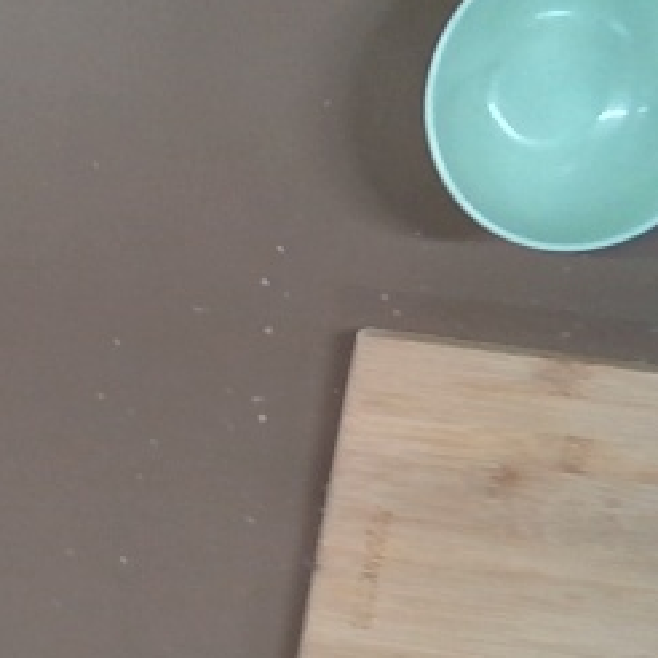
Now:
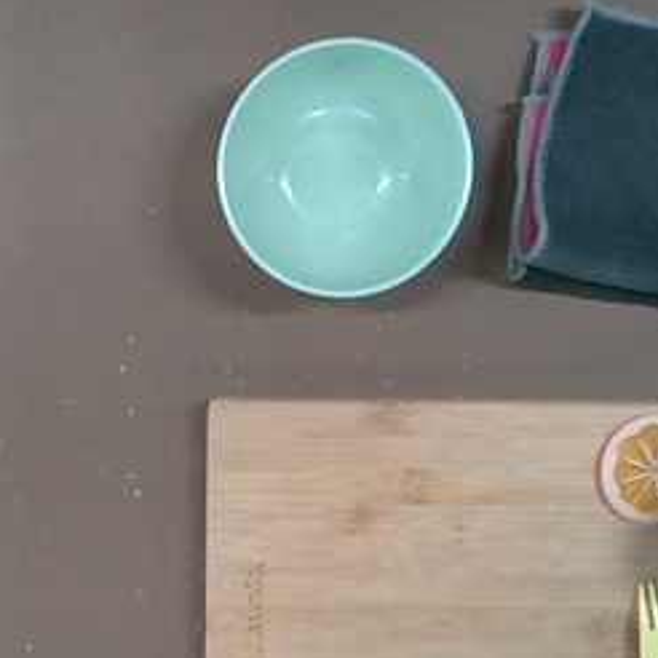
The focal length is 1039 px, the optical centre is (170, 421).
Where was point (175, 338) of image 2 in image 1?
[330, 254]
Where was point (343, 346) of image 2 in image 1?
[522, 287]
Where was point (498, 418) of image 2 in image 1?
out of view
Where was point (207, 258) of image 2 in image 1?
[383, 166]
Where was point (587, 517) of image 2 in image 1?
out of view
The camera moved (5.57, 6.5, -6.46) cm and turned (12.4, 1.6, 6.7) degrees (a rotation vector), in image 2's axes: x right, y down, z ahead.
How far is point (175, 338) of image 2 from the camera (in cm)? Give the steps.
Same point in image 1: (330, 254)
Lens distortion: small
Without the rotation = (330, 254) rotated by (-12.4, -1.6, -6.7) degrees = (291, 465)
Shift in y = 465 − 338 = 127 px
Pixels from centre = 465 − 421 = 44 px
Depth = (focal length × move down − pixels from centre × move ahead) / shift = (1039 × 6.5 − 44 × (-6.46)) / 127 = (6753.5 − (-284.24)) / 127 = 7037.74 / 127 = 55.4 cm
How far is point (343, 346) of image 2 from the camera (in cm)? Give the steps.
Same point in image 1: (522, 287)
Lens distortion: small
Without the rotation = (522, 287) rotated by (-12.4, -1.6, -6.7) degrees = (482, 475)
Shift in x = 482 − 343 = 139 px
Pixels from centre = 482 − 170 = 312 px
Depth = (focal length × move right − pixels from centre × move ahead) / shift = (1039 × 5.57 − 312 × (-6.46)) / 139 = (5787.23 − (-2015.52)) / 139 = 7802.75 / 139 = 56.1 cm
